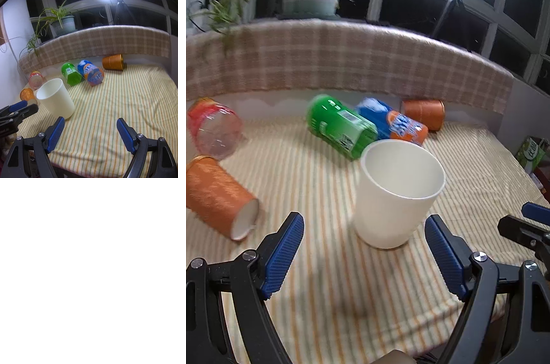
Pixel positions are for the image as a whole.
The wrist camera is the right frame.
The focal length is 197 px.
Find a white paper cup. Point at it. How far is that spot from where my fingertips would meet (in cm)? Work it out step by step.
Where the fingertips would meet: at (362, 216), depth: about 13.1 cm
White paper cup: at (395, 196), depth: about 13.9 cm
Ahead = object depth - fingertip depth = 13.9 - 13.1 = 0.8 cm
Right of the fingertips: about 2.3 cm
Down from the fingertips: about -1.2 cm
Total distance = sqrt(ahead^2 + right^2 + down^2) = sqrt(0.8^2 + 2.3^2 + (-1.2)^2) = 2.7 cm
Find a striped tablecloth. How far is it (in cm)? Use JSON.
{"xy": [330, 281], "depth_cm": 16.5}
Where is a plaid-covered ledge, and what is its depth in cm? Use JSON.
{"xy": [330, 59], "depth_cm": 31.8}
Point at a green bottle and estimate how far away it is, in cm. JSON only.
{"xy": [342, 131], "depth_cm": 28.5}
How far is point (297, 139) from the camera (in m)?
0.325
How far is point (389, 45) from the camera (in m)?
0.318
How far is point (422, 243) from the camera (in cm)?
21.3
